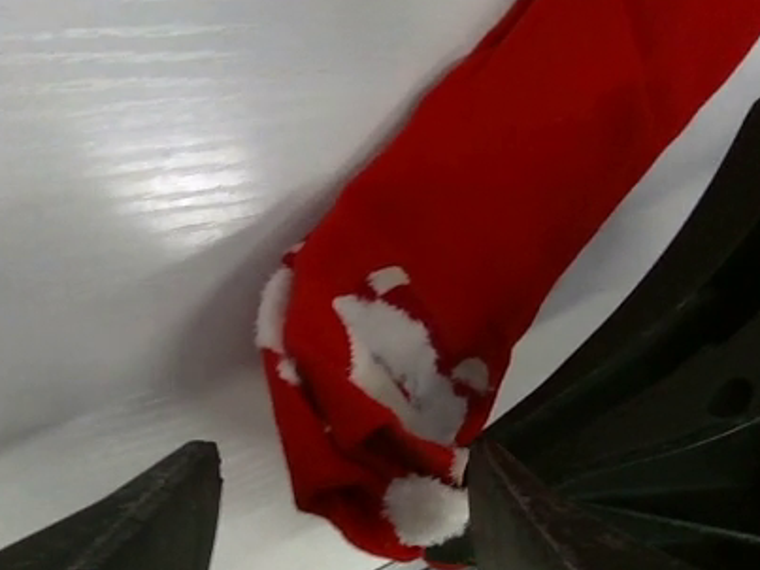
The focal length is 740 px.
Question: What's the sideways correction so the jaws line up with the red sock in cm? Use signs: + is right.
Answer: 1.3

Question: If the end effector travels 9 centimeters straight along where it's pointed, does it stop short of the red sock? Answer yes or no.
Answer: No.

